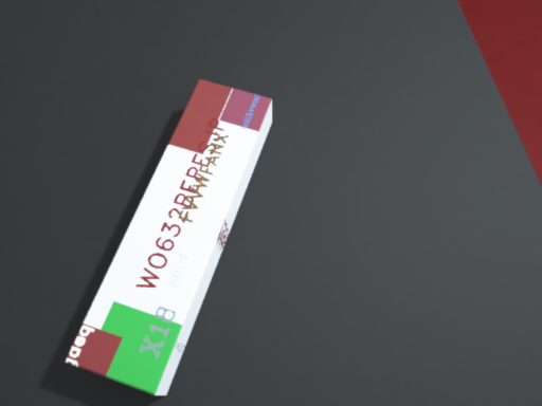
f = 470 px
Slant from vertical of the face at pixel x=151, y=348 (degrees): 90
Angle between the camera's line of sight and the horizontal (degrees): 67
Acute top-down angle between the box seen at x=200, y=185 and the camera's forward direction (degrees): 19
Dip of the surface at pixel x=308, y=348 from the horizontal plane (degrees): 0
